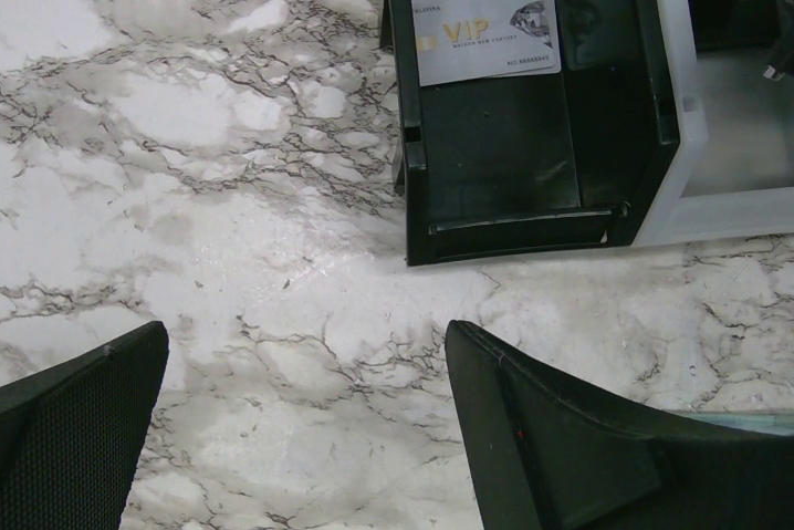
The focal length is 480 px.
How far apart sideways are the gripper tips and the card at pixel (482, 38), and in what direction? A rough figure will do. Answer: 10 cm to the right.
I need the approach-axis distance from the fingertips to the card at pixel (482, 38). A rough figure will do. Answer: 21 cm.
